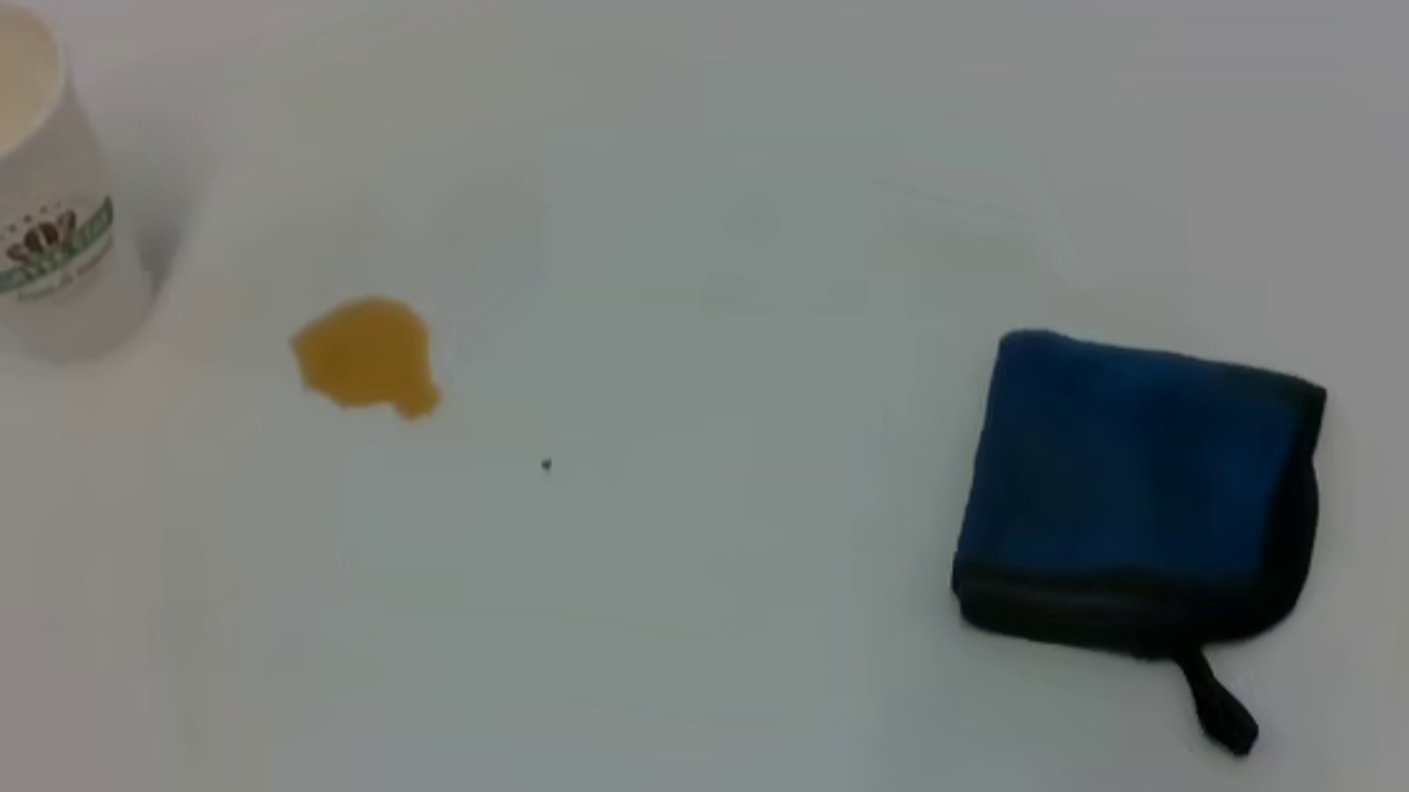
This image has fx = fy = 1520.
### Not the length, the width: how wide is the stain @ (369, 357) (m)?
0.050 m.

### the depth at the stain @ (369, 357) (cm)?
59.6 cm.

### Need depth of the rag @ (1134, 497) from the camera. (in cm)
52.0 cm.

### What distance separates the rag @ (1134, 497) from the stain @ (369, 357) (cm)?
29.2 cm.

